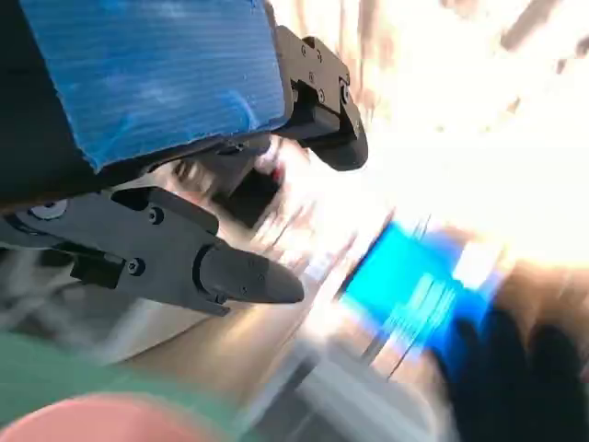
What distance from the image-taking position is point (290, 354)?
92.2 centimetres

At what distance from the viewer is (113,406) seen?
24.8 cm

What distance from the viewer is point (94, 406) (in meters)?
0.234

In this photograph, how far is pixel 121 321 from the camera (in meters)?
1.123

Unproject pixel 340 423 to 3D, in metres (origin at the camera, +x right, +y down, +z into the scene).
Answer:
(0.114, 0.487, 0.873)

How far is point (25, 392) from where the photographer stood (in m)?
0.337

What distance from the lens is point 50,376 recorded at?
37.4cm

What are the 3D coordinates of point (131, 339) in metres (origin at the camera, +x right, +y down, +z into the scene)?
(-0.528, 0.378, 1.169)

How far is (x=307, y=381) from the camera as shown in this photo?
2.960 ft

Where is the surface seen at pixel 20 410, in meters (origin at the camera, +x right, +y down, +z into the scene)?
(-0.243, 0.167, 0.319)

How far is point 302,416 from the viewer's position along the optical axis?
87.7 cm

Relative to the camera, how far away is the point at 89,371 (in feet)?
1.380
